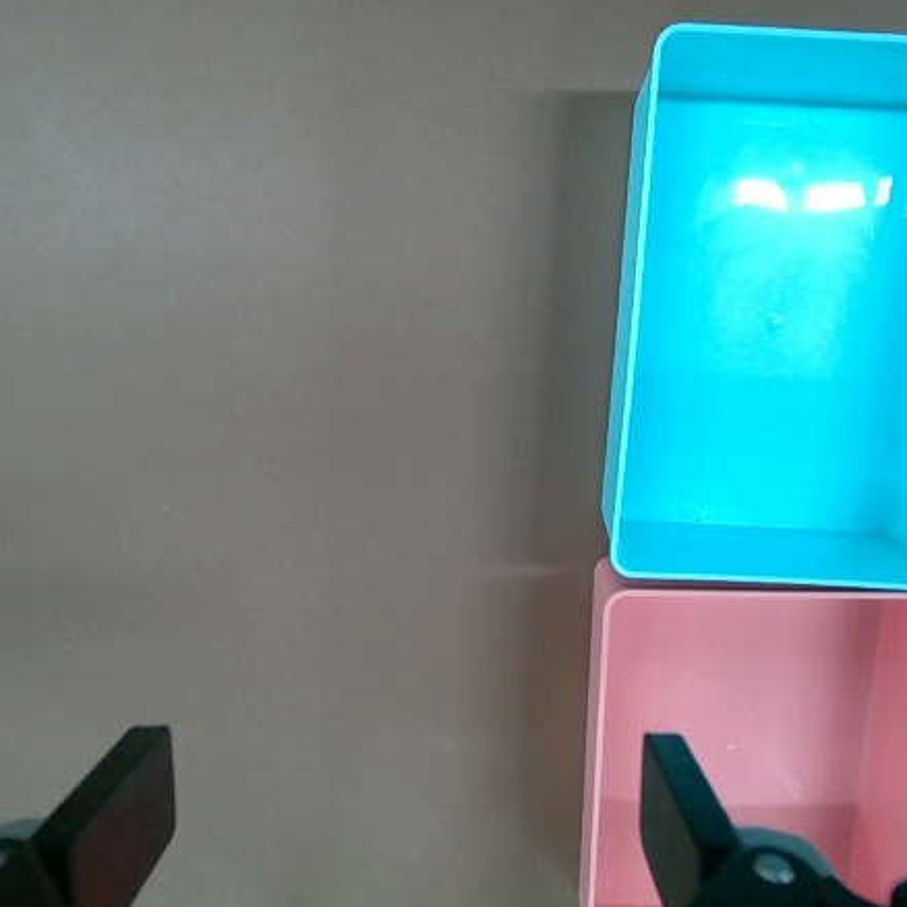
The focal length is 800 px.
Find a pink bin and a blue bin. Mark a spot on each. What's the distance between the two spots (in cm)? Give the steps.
Pink bin: at (818, 705), depth ≈ 62.1 cm
Blue bin: at (845, 197), depth ≈ 55.4 cm
Offset across the image ≈ 37.4 cm
Depth offset = 62.1 − 55.4 = 6.7 cm
Total distance = √(offset across the image² + depth offset²) = √(37.4² + 6.7²) = 38.0 cm
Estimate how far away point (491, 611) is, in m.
0.608
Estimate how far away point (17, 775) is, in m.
0.636
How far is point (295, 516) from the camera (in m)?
0.595
